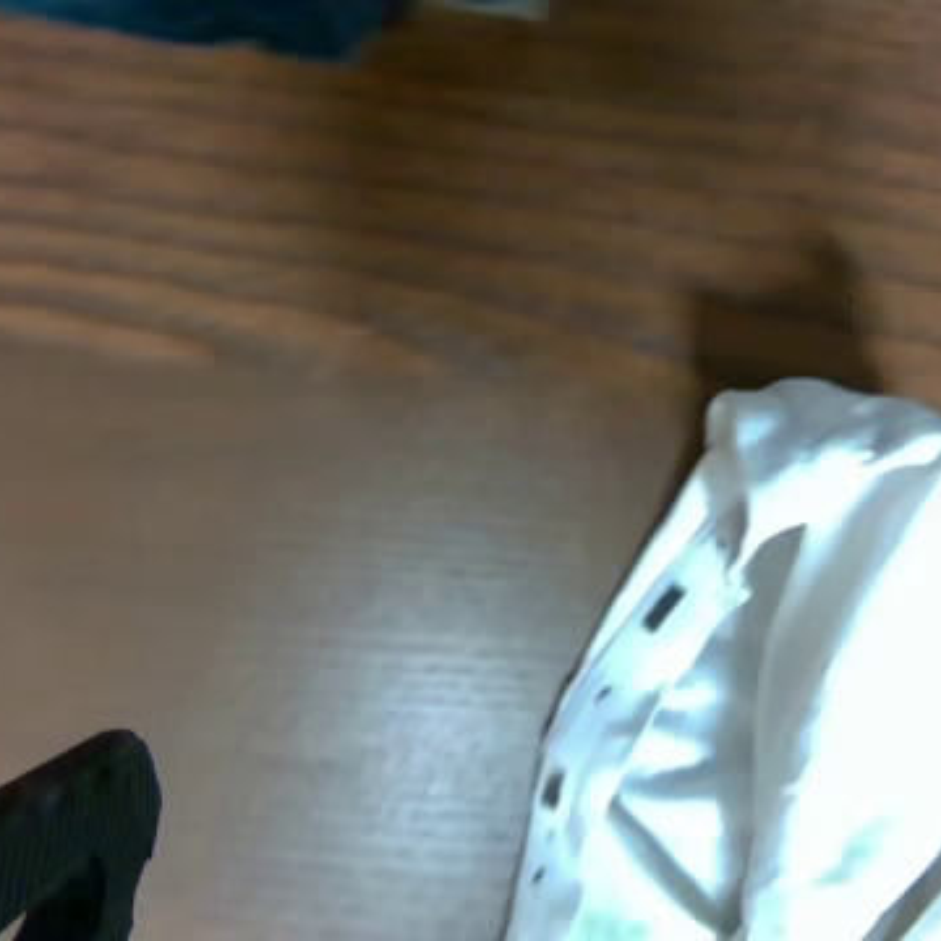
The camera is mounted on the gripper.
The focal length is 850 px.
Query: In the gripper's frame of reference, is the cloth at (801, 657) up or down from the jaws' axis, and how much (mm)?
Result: Down: 51 millimetres.
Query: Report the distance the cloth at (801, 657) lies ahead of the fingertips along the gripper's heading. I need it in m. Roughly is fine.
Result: 0.08 metres.
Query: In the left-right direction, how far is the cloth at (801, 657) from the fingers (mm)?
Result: Right: 57 millimetres.
